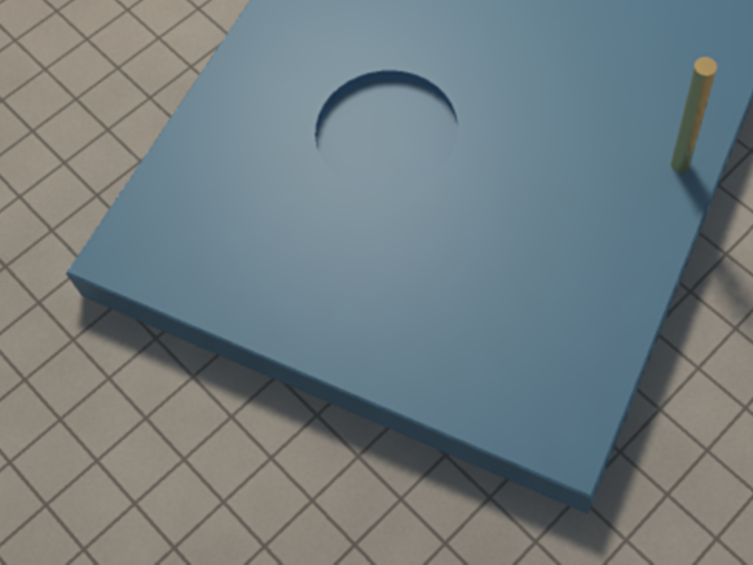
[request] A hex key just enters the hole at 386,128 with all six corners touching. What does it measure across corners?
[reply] 36 millimetres.
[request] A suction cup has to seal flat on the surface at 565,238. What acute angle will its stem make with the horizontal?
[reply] 90 degrees.
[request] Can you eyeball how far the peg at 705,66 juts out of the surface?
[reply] 41 millimetres.
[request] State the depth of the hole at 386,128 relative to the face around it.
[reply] 4 millimetres.
